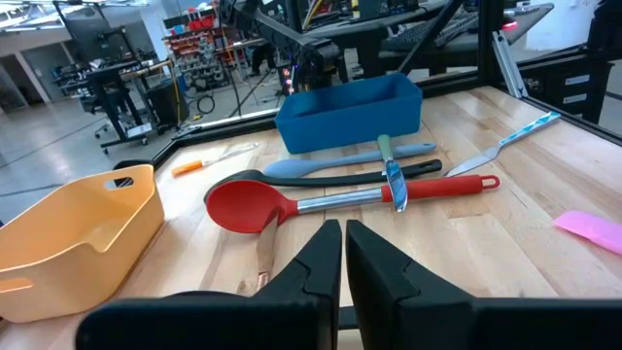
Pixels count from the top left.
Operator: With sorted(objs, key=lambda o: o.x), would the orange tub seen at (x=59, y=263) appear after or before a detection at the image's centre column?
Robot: before
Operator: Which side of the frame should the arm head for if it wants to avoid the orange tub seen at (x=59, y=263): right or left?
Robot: right
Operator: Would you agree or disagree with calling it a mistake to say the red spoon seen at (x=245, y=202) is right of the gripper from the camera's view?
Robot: agree
